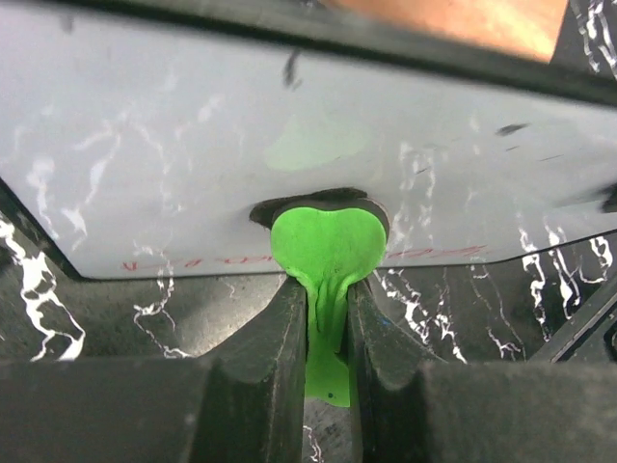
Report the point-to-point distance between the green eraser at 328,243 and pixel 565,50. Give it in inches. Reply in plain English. My estimate is 17.7in.
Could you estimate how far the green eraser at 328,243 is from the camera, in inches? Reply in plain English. That's 4.8in.
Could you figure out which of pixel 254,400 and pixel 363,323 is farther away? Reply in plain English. Pixel 363,323 is the farther one.
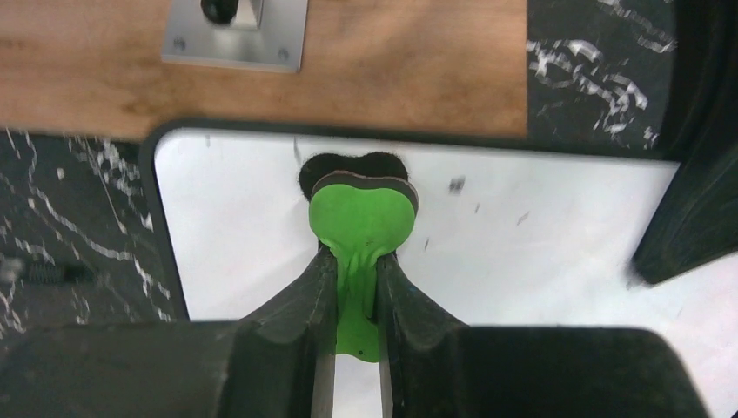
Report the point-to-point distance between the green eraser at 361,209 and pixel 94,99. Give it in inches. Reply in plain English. My estimate is 9.7in.
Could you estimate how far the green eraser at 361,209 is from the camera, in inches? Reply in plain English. That's 4.9in.
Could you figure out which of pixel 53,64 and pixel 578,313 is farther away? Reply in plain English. Pixel 53,64 is the farther one.
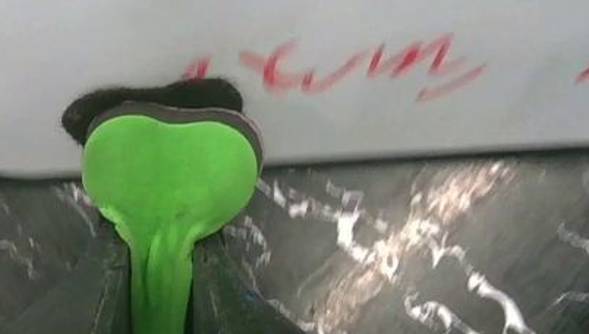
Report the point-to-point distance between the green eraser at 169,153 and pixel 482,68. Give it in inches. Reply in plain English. My estimate is 2.8in.
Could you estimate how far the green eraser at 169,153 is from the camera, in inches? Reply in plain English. That's 4.7in.
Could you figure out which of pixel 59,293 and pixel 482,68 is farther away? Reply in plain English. Pixel 482,68 is the farther one.
